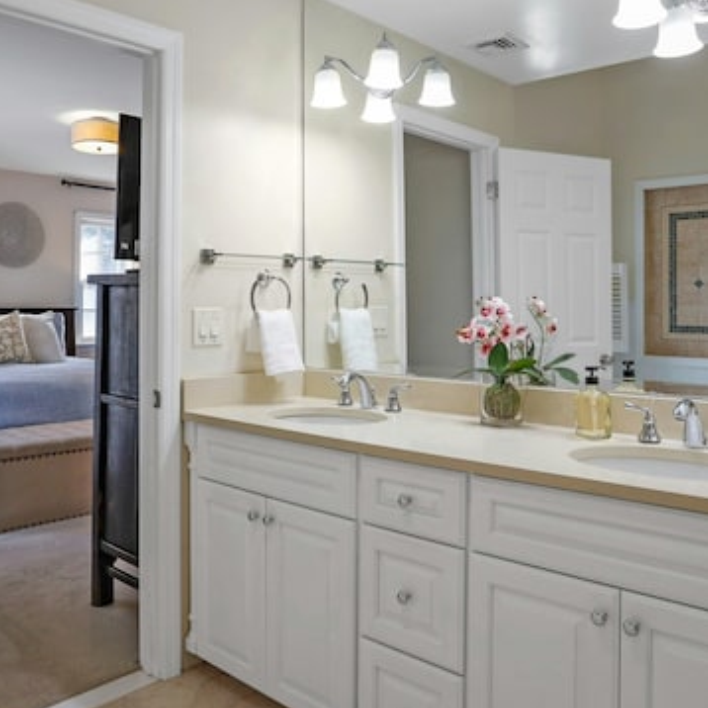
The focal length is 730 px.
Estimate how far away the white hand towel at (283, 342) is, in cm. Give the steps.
Endpoints: (274, 309), (284, 375)
Physical size ≈ 22.7 cm
Size in the image = √((284 − 274)² + (375 − 309)²) = 67 px
Distance from the camera = focal length × physical size / size in the image = 730 × 22.7 / 67 = 247.3 cm
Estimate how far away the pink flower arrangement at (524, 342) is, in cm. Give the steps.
Endpoints: (460, 371), (577, 371)
Physical size ≈ 33.1 cm
Size in the image = 577 − 460 = 117 px
Distance from the camera = focal length × physical size / size in the image = 730 × 33.1 / 117 = 206.5 cm
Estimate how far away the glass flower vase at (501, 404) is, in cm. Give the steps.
Endpoints: (501, 382), (501, 426)
Physical size ≈ 12.2 cm
Size in the image = 426 − 382 = 44 px
Distance from the camera = focal length × physical size / size in the image = 730 × 12.2 / 44 = 202.4 cm
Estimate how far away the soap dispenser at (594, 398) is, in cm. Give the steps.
Endpoints: (594, 365), (593, 439)
Physical size ≈ 18.5 cm
Size in the image = √((594 − 593)² + (439 − 365)²) = 74 px
Distance from the camera = focal length × physical size / size in the image = 730 × 18.5 / 74 = 182.5 cm
